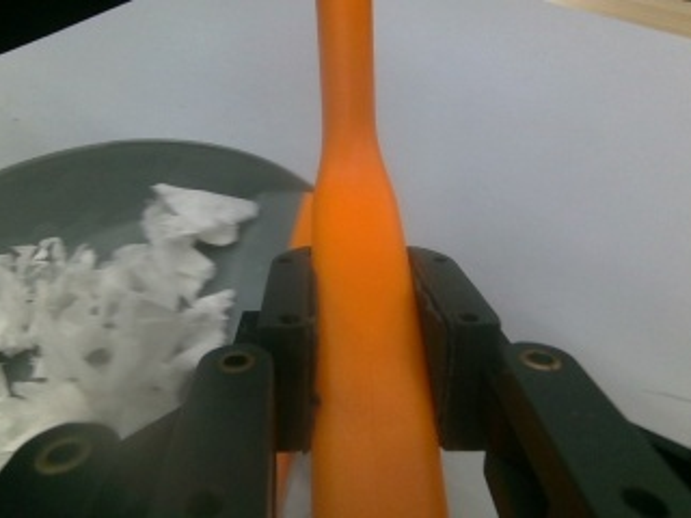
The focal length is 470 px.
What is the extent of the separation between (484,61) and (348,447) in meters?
0.266

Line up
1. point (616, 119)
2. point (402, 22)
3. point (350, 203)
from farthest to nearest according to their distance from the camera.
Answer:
1. point (402, 22)
2. point (616, 119)
3. point (350, 203)

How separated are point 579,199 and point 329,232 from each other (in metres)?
0.138

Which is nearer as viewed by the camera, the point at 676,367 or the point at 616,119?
the point at 676,367

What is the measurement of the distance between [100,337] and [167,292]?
28 millimetres

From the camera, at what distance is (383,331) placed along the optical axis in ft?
0.292

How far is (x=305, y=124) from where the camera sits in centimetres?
24.8

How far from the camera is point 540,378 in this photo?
6.7 centimetres

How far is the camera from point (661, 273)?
0.595 ft

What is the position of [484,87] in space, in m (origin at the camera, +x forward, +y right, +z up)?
(0.264, 0.076, 0.095)

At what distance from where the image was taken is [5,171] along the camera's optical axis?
181mm

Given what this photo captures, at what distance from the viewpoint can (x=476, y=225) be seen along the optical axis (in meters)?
0.199

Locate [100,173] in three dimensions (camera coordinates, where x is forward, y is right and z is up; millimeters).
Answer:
(194, -105, 37)

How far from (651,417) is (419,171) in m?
0.130

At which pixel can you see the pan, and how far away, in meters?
(63, 199), 0.190 meters

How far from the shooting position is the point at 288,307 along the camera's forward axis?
82 millimetres

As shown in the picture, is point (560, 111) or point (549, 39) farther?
point (549, 39)

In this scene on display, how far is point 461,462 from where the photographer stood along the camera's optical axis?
0.132 metres
